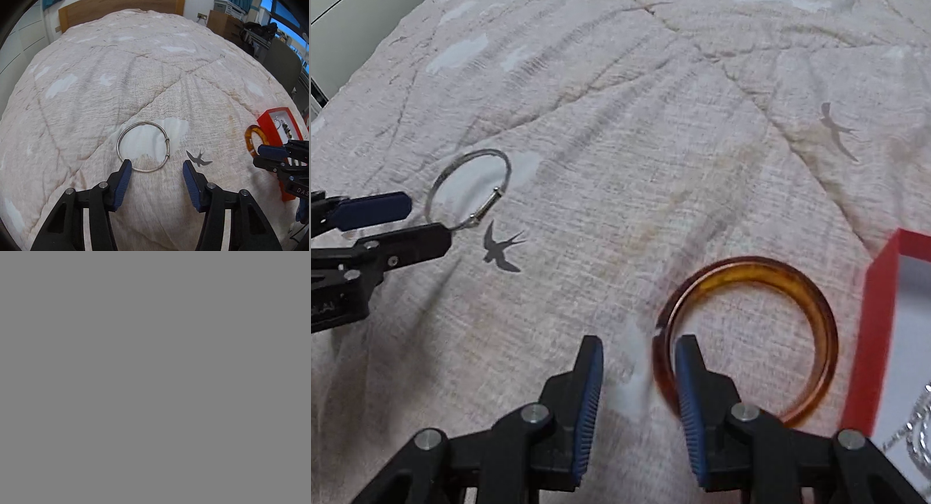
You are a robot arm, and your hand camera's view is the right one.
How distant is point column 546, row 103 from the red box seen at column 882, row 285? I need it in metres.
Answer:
Looks like 0.234 m.
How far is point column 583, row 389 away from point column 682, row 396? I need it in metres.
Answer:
My estimate is 0.031 m.
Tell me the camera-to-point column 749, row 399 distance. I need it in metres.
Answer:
It's about 0.123 m away.
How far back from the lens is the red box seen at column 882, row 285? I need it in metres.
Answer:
Close to 0.107 m.
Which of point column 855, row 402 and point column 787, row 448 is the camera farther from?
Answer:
Point column 855, row 402 sits farther back.
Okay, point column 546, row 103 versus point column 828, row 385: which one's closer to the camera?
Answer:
Closer: point column 828, row 385
